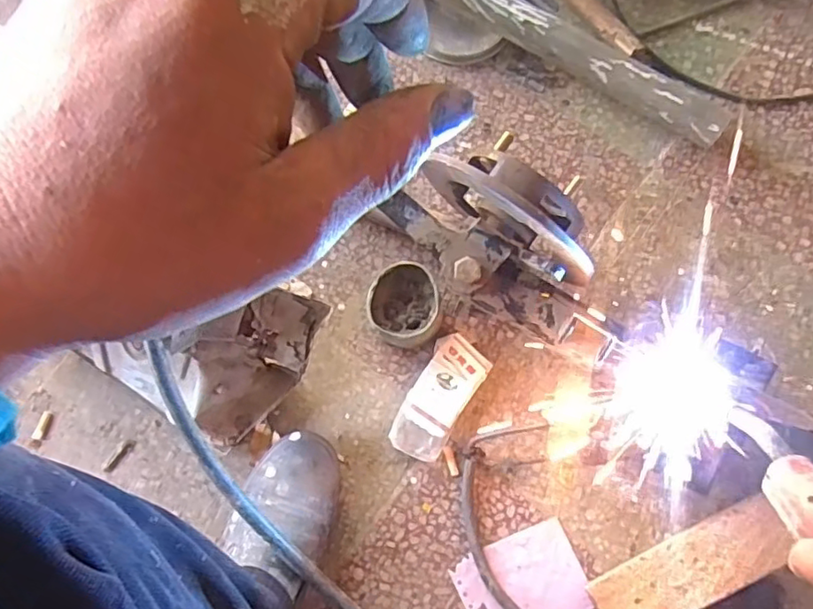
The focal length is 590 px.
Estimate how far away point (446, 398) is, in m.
0.645
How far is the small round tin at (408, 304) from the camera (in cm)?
66.5
